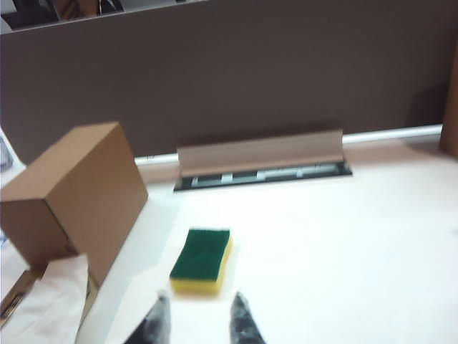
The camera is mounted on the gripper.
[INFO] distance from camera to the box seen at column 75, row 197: 45.6 centimetres
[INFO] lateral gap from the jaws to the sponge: left 4.2 centimetres
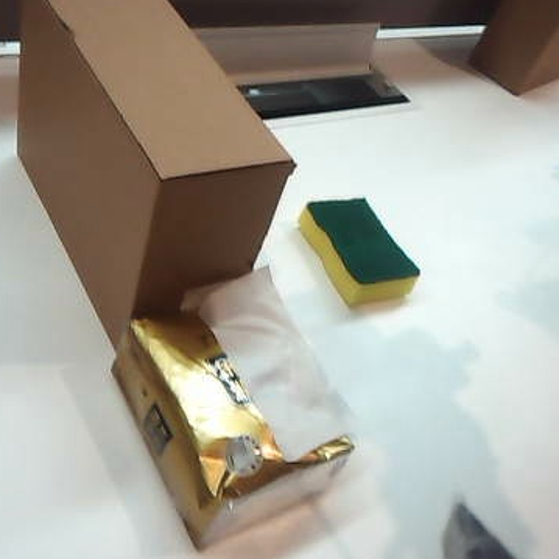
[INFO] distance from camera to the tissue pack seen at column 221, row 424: 41.4 centimetres
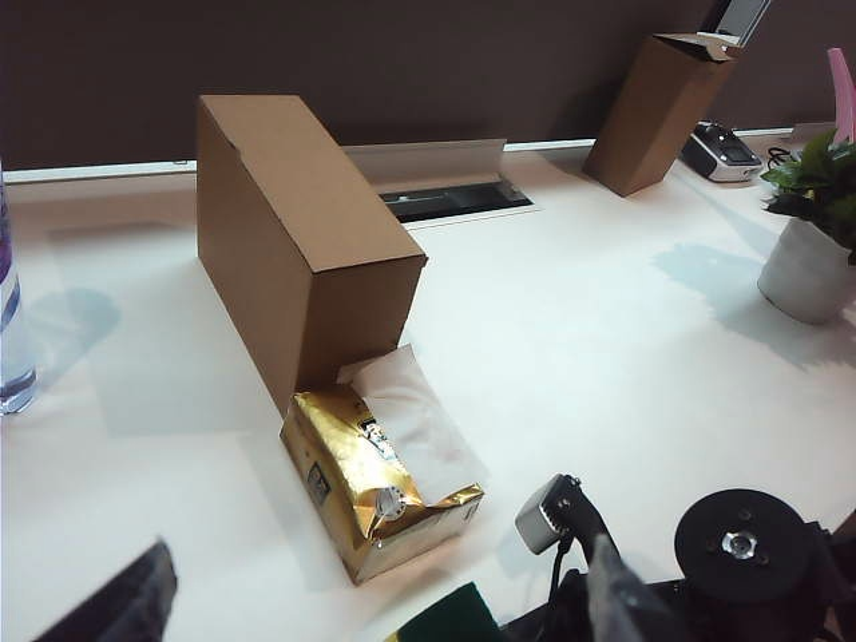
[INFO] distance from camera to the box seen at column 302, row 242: 41.3 centimetres
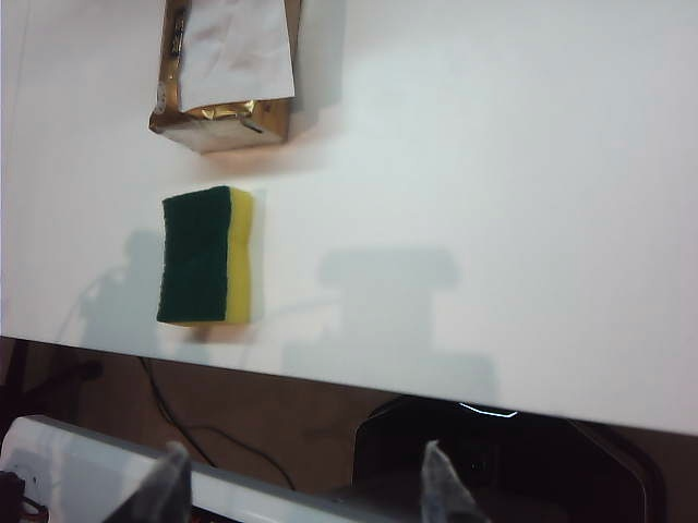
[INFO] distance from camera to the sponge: 37.1 centimetres
